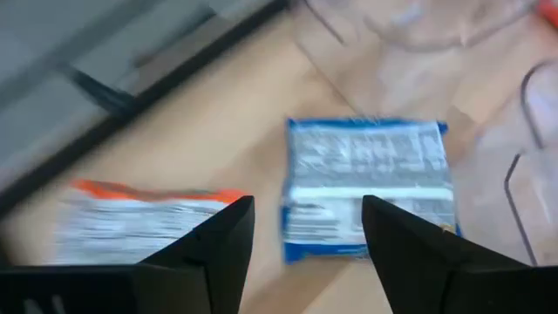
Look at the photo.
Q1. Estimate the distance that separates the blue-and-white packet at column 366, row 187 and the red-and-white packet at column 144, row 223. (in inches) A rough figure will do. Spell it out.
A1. Seven inches.

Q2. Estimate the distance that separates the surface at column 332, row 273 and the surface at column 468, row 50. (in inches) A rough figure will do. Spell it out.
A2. Ten inches.

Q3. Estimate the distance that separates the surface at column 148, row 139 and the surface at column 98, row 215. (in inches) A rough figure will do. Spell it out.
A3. Three inches.

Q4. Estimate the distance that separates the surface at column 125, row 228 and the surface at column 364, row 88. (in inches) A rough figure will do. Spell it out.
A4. Nine inches.

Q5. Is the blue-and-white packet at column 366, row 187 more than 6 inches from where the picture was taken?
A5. Yes.

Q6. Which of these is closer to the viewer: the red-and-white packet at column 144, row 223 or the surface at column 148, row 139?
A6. The red-and-white packet at column 144, row 223.

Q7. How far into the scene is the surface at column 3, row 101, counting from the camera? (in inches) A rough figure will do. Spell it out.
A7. Ten inches.

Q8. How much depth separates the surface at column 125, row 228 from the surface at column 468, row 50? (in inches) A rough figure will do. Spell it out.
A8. Three inches.

